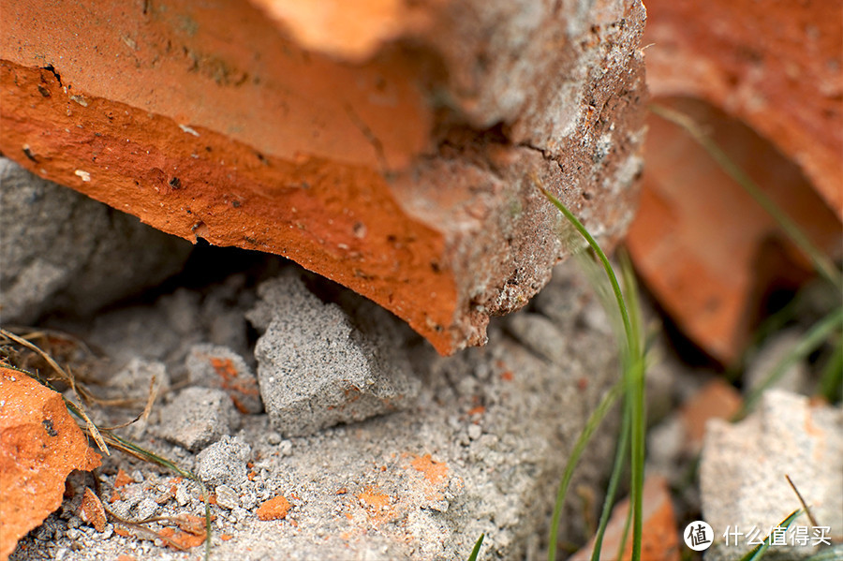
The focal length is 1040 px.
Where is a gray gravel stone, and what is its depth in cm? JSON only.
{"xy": [325, 362], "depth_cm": 21.1}
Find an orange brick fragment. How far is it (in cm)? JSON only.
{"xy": [709, 408], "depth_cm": 31.2}
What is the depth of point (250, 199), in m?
0.200
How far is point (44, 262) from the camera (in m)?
0.232
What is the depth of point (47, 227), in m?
0.229
